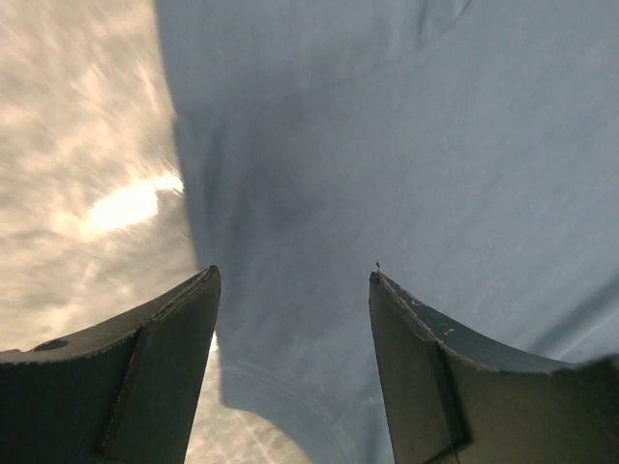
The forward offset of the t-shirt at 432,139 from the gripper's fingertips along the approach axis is 13.2 centimeters.
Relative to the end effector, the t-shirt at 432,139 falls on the right.
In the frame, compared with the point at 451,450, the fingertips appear higher.
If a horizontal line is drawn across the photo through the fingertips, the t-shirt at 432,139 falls above it.
